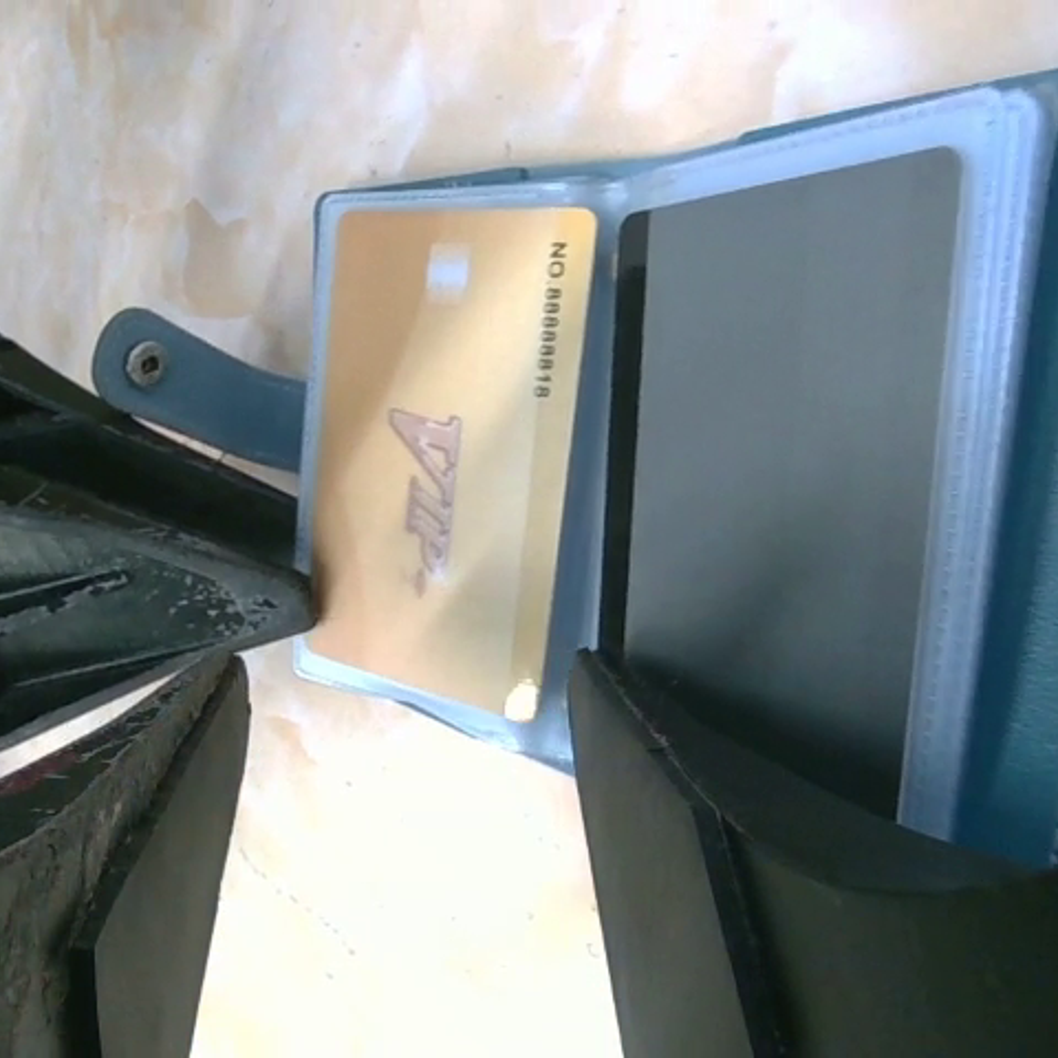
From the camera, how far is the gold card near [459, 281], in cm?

16.4 centimeters.

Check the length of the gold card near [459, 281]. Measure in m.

0.085 meters.

